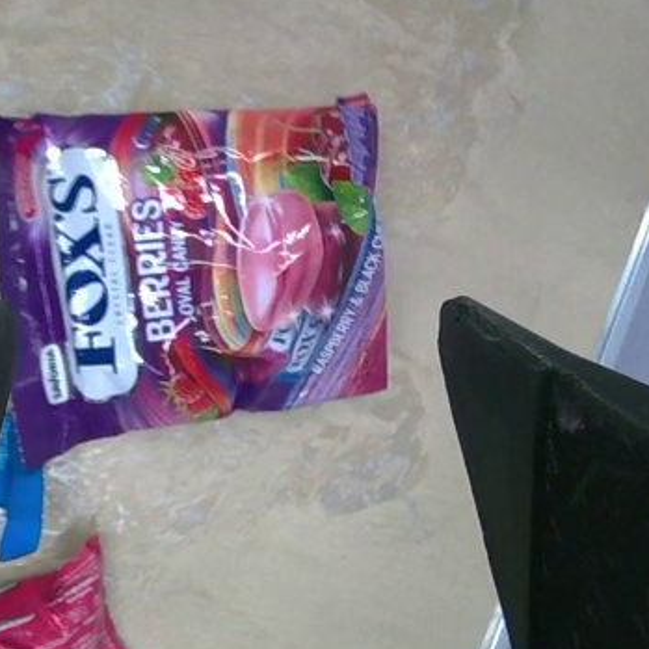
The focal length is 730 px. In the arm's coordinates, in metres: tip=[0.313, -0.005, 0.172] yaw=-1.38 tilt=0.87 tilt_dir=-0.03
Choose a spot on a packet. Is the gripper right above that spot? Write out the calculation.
Packet: at (192, 253)
Where the gripper would land: (146, 260)
Gap right in the image: about 0.016 m
Gap up in the image: about 0.003 m
Image right, in the arm's axes = (cos(yaw), sin(yaw)) = (cos(-1.38), sin(-1.38)) = (0.190, -0.982)
Image up, in the arm's axes = (-sin(yaw), cos(yaw)) = (0.982, 0.190)
Move = gap right * image right + gap up * image up = 0.016 * (0.190, -0.982) + 0.003 * (0.982, 0.190) = (0.006, -0.015) m
New position = tip + move = (0.313, -0.005) + (0.006, -0.015) = (0.319, -0.020) m
Length of the move = sqrt(0.006^2 + (-0.015)^2) = 0.016 m
Lined up (within 0.02 m)? 0.016 < 0.02, so yes
